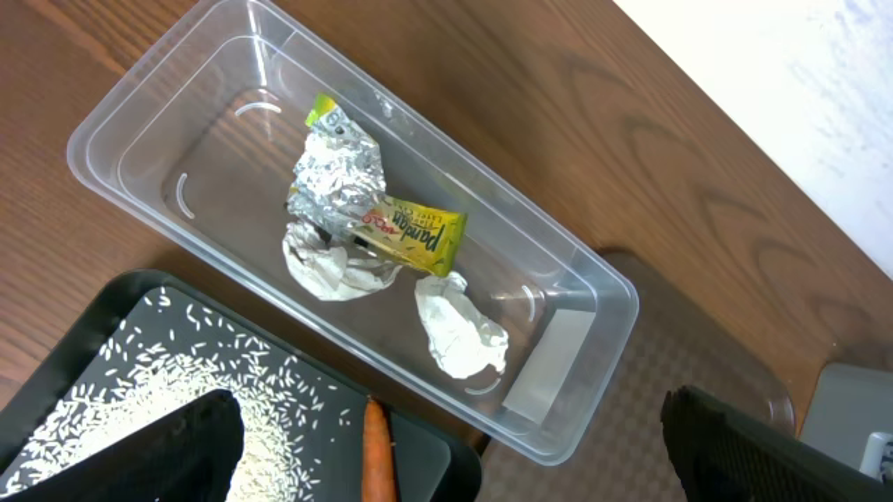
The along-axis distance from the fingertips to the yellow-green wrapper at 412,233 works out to 223mm.
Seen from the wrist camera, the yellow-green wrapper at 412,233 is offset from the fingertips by 26mm left.
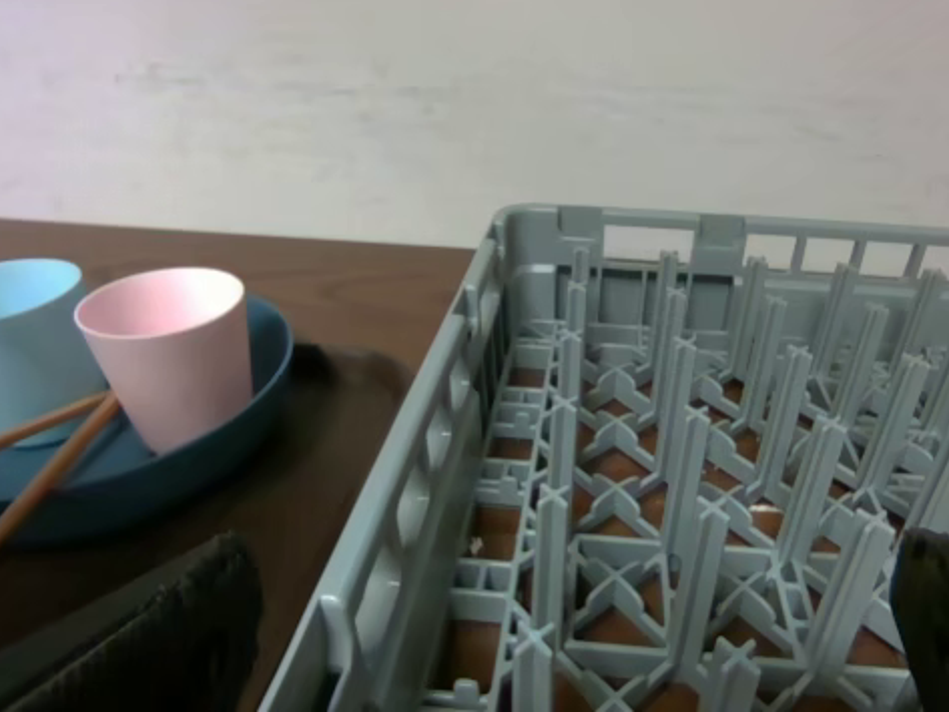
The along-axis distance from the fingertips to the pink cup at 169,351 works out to 195mm.
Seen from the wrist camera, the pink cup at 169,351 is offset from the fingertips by 180mm left.
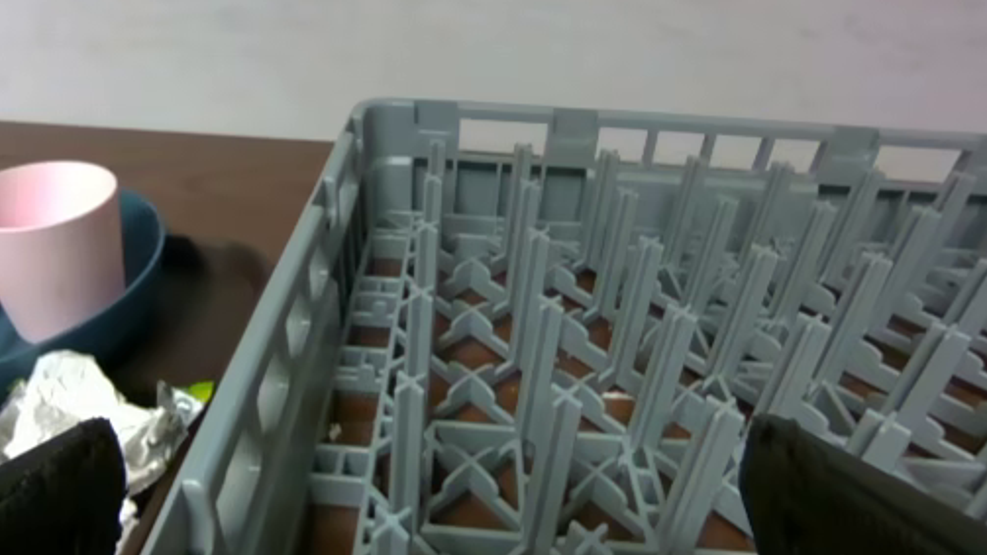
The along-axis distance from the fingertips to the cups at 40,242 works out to 196mm.
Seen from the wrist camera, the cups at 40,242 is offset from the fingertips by 179mm left.
